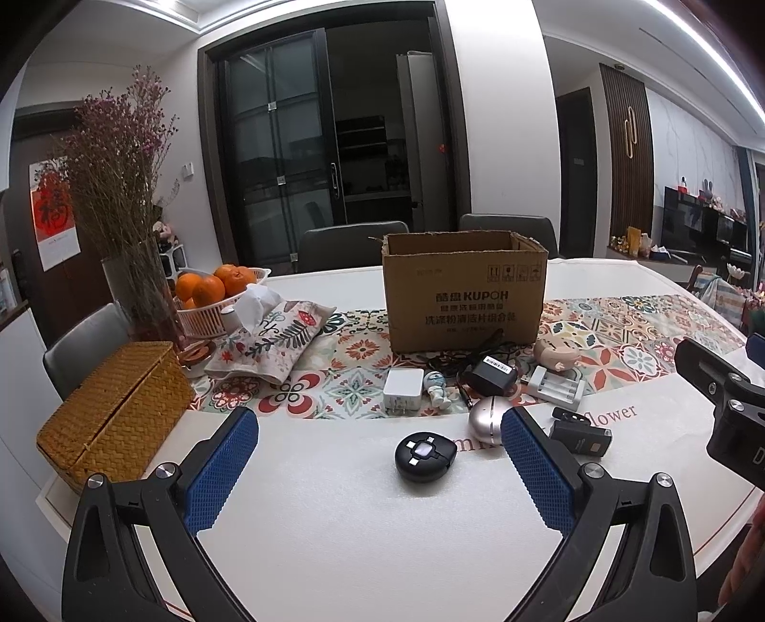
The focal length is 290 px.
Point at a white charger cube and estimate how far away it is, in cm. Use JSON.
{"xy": [403, 386], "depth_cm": 34.2}
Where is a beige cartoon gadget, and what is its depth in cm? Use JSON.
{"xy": [557, 353], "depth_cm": 33.4}
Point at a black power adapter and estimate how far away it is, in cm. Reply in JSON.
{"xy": [493, 374], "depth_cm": 32.9}
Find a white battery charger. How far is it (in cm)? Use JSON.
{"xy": [557, 386], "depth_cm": 32.2}
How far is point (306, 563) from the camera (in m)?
0.180
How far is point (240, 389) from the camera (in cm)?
39.6
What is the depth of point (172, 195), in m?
1.470
